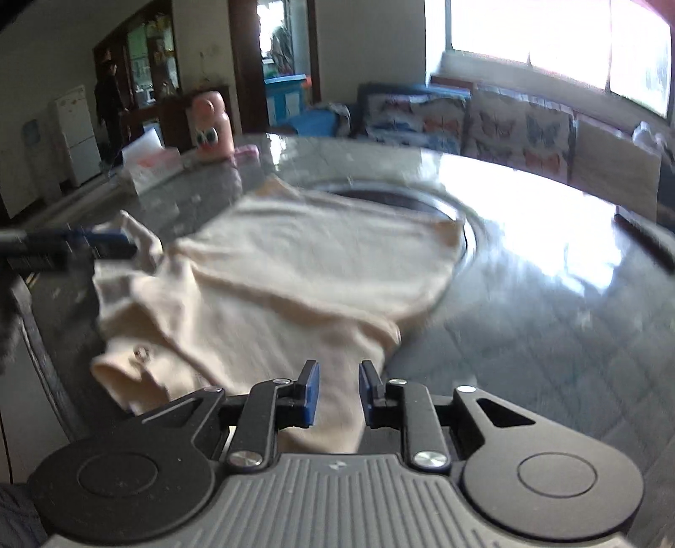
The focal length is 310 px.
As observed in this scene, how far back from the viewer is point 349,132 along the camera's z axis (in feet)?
5.553

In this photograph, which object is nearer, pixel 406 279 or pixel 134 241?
pixel 406 279

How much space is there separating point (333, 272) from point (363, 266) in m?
0.029

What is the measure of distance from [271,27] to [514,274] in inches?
171.80

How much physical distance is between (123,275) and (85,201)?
1.660 ft

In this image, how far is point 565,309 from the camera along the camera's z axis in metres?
0.241

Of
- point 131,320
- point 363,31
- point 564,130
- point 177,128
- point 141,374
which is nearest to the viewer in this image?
point 141,374

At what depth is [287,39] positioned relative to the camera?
309.0 centimetres

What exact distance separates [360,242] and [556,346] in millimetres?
219

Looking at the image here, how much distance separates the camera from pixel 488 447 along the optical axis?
0.188 feet

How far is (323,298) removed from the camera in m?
0.260

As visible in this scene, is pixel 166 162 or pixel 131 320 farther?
pixel 166 162

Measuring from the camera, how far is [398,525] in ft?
0.129

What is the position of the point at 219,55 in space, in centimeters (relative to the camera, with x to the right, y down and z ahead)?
(-106.7, -212.7, 206.3)

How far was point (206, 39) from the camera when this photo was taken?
198.9 cm

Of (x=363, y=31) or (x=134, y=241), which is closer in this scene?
(x=134, y=241)

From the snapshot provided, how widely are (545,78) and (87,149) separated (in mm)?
5207

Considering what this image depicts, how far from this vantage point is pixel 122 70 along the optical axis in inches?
107.83

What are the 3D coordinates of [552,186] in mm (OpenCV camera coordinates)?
(404, -199, 467)

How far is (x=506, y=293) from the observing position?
0.261 m

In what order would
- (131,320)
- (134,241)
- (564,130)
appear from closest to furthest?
(131,320)
(134,241)
(564,130)

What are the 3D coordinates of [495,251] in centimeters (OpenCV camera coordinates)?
(17.3, -4.6, 31.3)

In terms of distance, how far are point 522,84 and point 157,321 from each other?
2646 millimetres
